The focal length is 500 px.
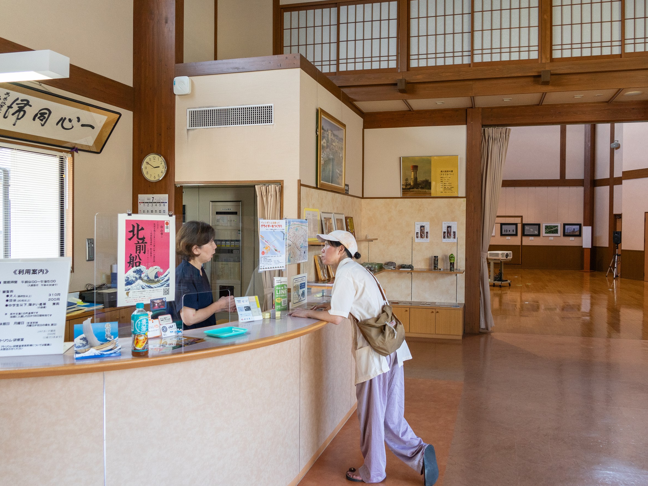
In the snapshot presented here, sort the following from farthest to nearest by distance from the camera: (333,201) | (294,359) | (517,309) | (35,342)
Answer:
(517,309)
(333,201)
(294,359)
(35,342)

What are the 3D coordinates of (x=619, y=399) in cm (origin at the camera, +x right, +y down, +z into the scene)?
(281, 149, 483)

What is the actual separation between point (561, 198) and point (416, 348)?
14.0 meters

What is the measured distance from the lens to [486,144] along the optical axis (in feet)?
26.1

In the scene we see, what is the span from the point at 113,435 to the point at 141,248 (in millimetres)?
919

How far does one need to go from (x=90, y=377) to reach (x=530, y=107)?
23.8 ft

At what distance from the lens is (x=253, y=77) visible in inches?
208

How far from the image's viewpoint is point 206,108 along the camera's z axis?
5431mm

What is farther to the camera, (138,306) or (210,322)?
(210,322)

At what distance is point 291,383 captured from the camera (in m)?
3.11

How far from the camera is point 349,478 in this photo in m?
3.25

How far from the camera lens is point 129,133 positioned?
5.62m

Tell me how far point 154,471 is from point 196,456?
0.71 feet

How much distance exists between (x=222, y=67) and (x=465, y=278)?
4669 mm

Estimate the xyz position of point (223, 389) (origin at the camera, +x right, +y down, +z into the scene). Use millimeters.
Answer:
(-518, 753, 2586)

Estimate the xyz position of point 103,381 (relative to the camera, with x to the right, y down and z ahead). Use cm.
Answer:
(-96, 60, 219)

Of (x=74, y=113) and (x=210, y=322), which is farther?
(x=74, y=113)

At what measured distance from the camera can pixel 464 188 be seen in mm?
7704

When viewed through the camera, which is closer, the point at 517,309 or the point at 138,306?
the point at 138,306

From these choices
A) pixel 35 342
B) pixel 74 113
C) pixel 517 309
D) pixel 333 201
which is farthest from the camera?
pixel 517 309

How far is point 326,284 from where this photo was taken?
184 inches

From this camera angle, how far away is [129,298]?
255cm

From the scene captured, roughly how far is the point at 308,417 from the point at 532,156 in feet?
57.0
